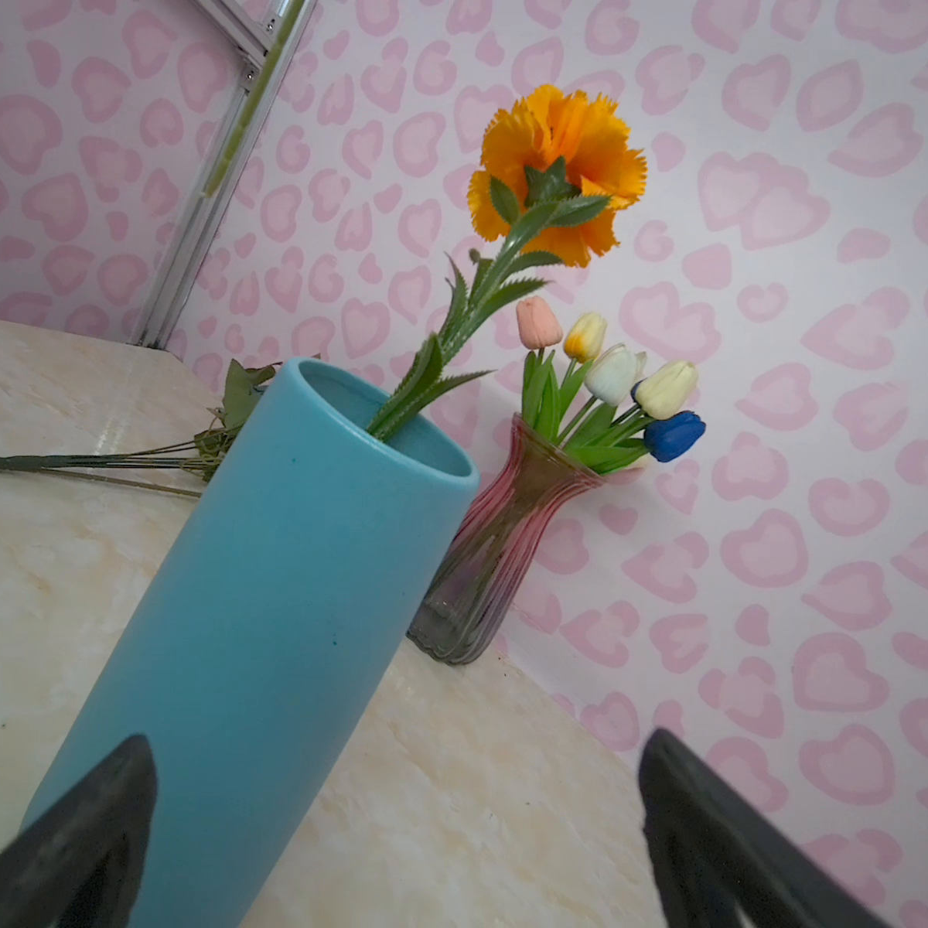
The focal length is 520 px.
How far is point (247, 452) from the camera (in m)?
0.15
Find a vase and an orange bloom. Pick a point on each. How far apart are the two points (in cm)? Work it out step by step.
Vase: at (484, 565), depth ≈ 48.0 cm
Orange bloom: at (551, 127), depth ≈ 23.1 cm
Gap across the image ≈ 22.8 cm
Depth gap = 48.0 − 23.1 = 24.9 cm
Straight-line distance = √(gap across the image² + depth gap²) = √(22.8² + 24.9²) = 33.8 cm
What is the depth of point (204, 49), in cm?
63.6
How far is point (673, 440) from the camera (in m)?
0.41
